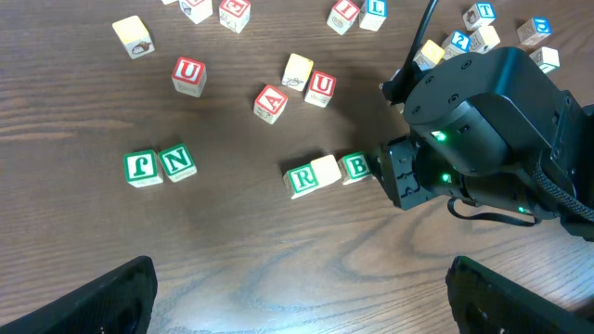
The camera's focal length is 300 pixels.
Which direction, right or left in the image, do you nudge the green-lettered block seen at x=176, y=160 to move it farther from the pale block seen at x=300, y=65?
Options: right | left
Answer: left
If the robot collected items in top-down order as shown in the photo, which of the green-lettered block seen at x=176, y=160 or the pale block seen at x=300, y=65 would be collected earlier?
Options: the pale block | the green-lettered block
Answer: the pale block
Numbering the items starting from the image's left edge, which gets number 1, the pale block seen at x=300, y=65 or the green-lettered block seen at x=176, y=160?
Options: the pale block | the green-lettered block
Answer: the green-lettered block
